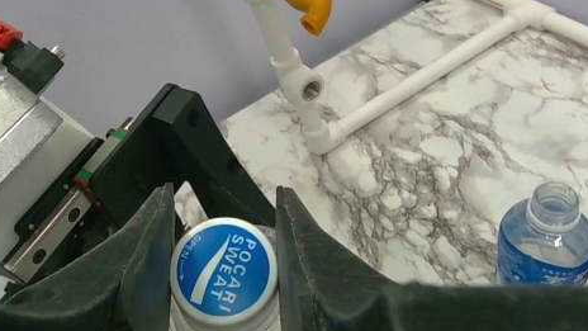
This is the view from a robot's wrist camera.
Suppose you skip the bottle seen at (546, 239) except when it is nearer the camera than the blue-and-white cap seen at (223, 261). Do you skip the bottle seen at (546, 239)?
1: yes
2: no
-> 1: yes
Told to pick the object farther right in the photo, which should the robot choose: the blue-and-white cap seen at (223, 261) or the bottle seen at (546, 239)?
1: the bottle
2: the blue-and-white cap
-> 1: the bottle
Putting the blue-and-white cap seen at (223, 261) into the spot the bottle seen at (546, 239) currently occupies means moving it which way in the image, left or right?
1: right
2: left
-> 1: right
